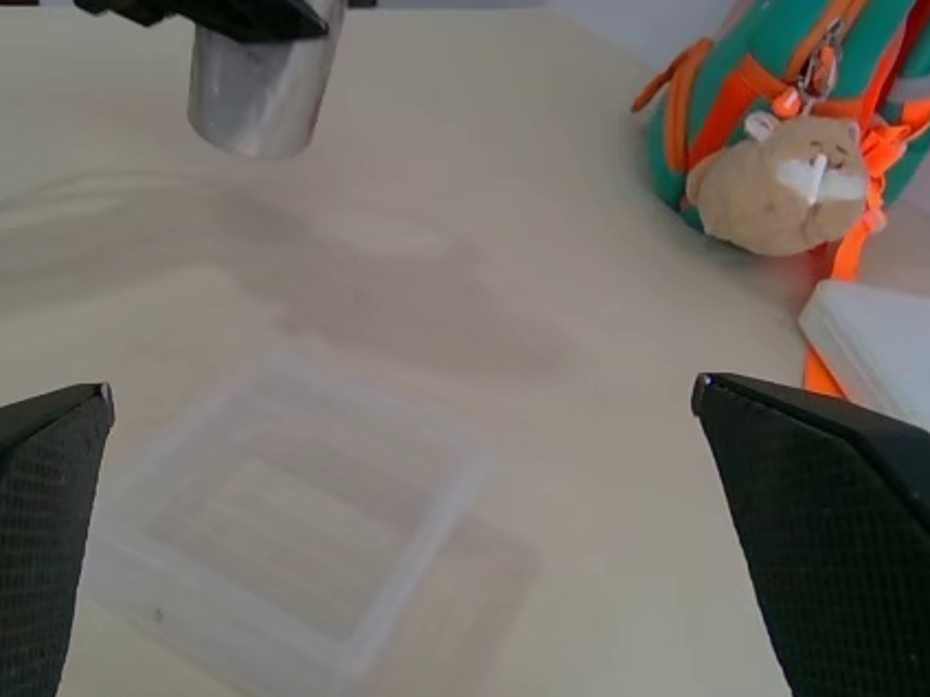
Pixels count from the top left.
What's the z-distance of the box at 299,540 from the camera in millimetres? Roughly is fine.
About 299 millimetres.
How much jaw opening does the box at 299,540 require in millimetres? Roughly is fine.
About 109 millimetres.
